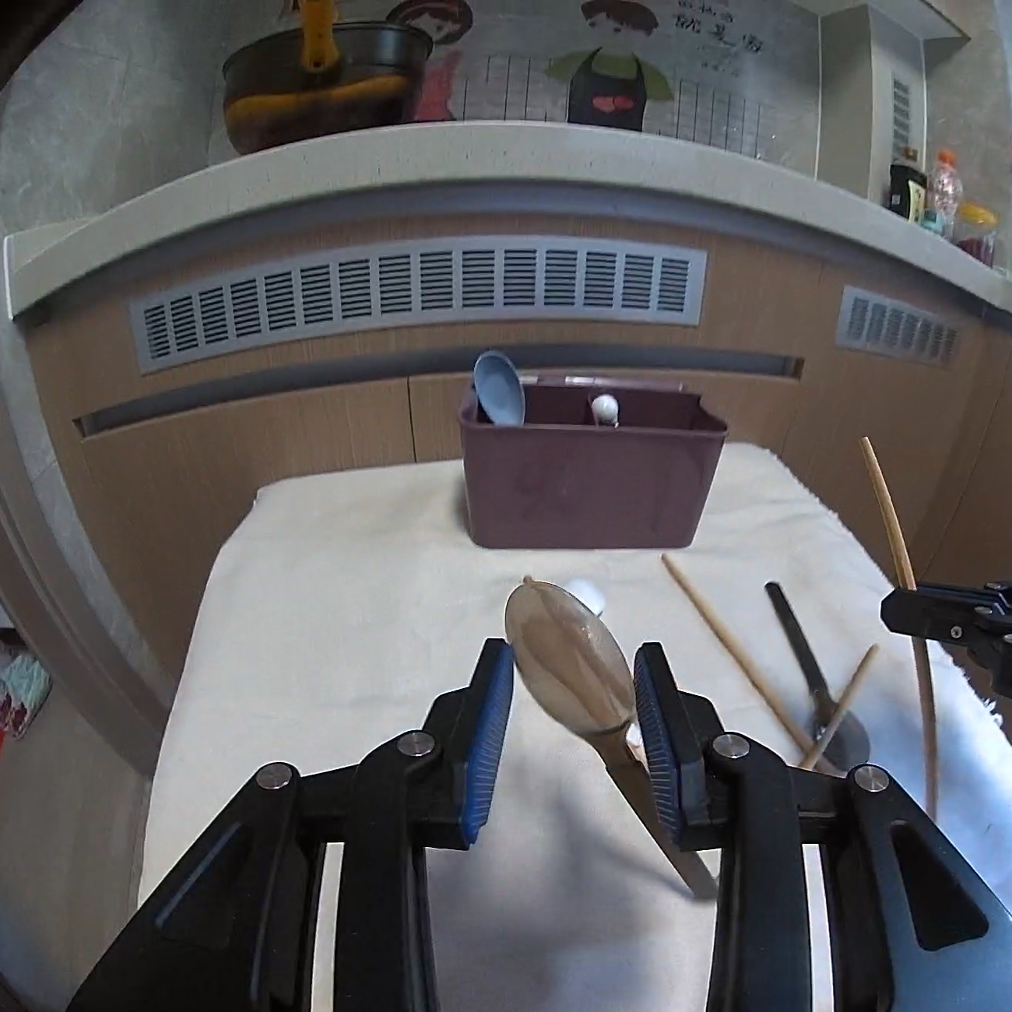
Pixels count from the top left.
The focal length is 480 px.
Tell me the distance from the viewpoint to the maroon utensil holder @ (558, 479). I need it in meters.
0.326 m
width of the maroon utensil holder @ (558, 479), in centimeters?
17.6 cm
